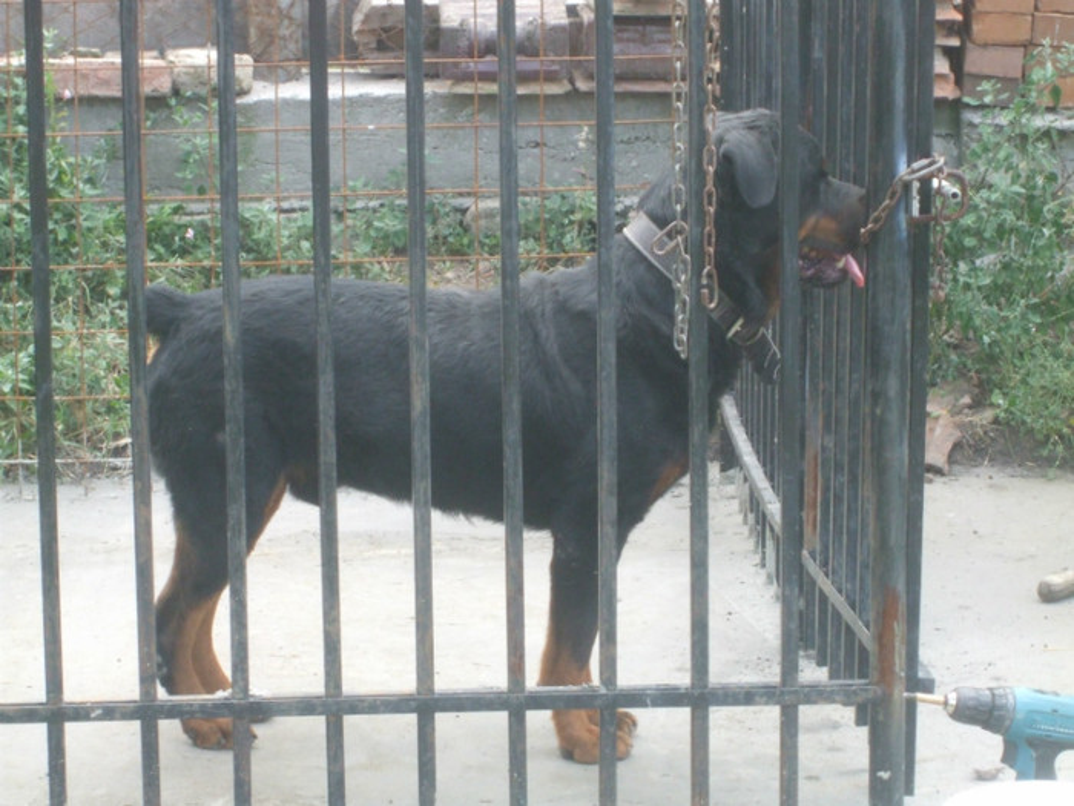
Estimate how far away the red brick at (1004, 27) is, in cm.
758.6
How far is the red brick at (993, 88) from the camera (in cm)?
768.8
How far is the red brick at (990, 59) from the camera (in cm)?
763.7
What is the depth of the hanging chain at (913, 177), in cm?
334.4
